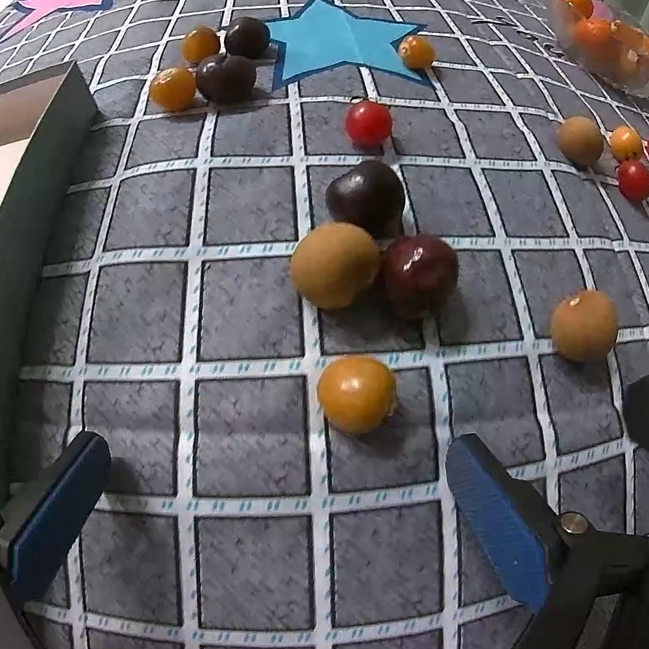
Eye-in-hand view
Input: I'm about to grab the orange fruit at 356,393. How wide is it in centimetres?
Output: 2.2 centimeters
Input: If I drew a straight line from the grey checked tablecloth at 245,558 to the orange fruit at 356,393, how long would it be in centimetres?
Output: 5.8 centimeters
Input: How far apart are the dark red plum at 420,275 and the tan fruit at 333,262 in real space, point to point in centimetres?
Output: 2.6 centimeters
